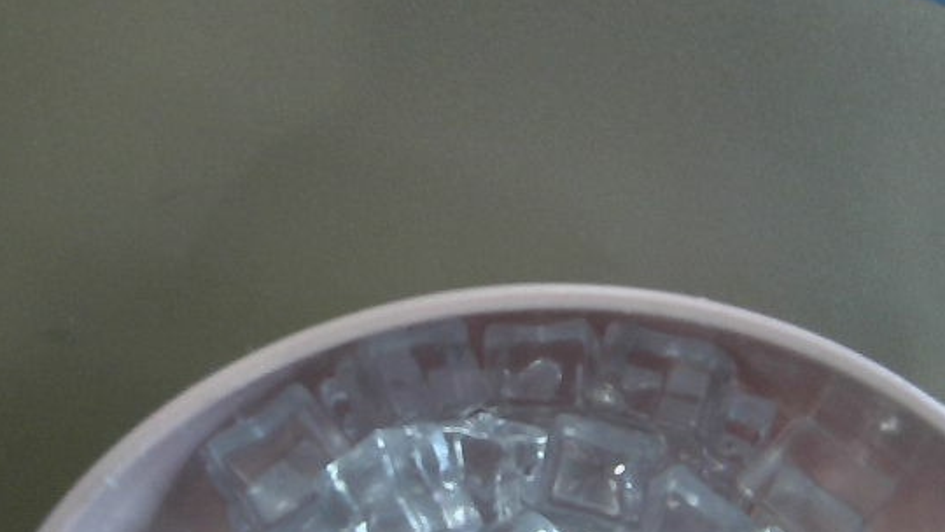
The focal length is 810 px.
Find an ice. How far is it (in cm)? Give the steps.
Location: (538, 364)
Opposite edges: (485, 364), (592, 364)
Size in pixels = 592 - 485 = 107 px
True size ≈ 2.3 cm
Depth = focal length × true size / size in pixels = 810 × 2.3 / 107 = 17.4 cm
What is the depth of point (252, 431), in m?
0.169
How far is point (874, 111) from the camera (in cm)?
20.7
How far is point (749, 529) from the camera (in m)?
0.168
